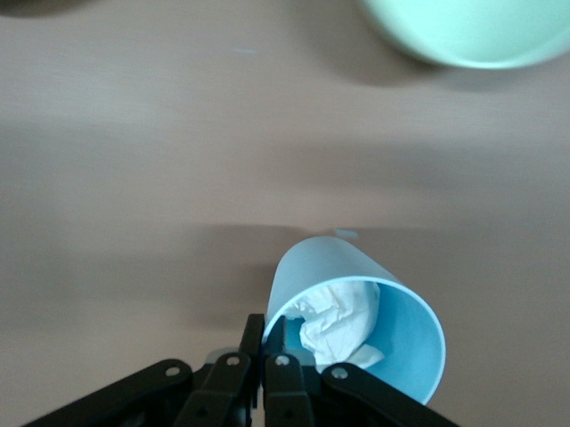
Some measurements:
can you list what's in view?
there's a light blue cup with a crumpled white tissue in it, part of a pale green bowl or cup, and a black gripper.

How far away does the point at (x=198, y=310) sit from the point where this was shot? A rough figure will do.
25 cm.

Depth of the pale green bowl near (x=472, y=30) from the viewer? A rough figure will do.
19 cm.

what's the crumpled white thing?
it looks like a crumpled tissue or paper towel.

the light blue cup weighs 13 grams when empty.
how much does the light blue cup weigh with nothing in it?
it weighs 13 grams when empty.

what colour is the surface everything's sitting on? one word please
grey

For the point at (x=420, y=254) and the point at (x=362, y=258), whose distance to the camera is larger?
The point at (x=420, y=254).

